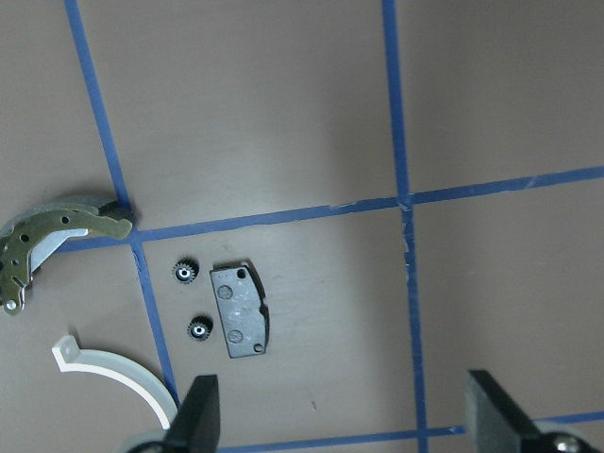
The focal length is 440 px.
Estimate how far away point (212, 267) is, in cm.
39.4
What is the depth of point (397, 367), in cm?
41.4
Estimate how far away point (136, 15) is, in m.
0.34
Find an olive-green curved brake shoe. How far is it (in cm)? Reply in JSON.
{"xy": [30, 238], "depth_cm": 37.2}
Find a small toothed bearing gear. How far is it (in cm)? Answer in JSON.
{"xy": [185, 271], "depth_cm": 39.0}
